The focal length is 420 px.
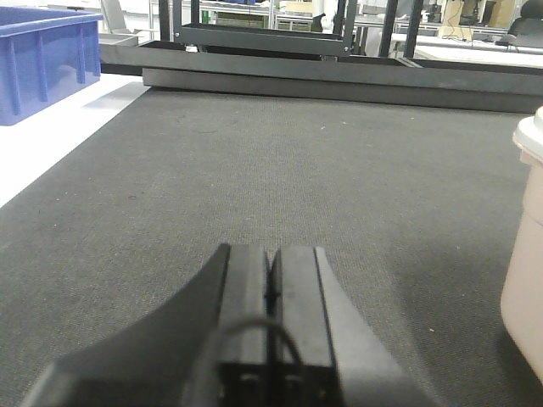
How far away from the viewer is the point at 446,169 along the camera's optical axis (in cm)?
60.3

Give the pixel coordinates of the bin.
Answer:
(528, 255)

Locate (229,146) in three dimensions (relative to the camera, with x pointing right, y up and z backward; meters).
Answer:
(-0.049, 0.059, -0.636)

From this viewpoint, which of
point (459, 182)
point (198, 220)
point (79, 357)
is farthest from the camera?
point (459, 182)

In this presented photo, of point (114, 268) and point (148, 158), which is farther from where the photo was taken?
point (148, 158)

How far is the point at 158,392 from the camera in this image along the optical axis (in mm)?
55

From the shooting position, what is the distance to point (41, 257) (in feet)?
1.154

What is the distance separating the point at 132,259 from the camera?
13.95 inches

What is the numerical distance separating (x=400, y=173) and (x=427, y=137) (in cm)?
20.2

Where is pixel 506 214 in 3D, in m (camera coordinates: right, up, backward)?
(0.277, -0.034, -0.478)

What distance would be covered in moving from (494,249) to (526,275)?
6.02 inches

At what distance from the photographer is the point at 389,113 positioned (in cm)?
87.4

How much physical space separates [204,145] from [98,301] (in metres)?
0.360

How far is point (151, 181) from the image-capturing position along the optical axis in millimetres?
502

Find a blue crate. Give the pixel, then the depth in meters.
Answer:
[42,64], 0.786 meters

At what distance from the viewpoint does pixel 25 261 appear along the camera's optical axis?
0.345m

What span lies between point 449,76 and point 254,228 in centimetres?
69.5

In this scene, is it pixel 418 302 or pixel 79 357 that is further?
pixel 418 302

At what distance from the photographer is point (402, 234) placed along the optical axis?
0.425 m
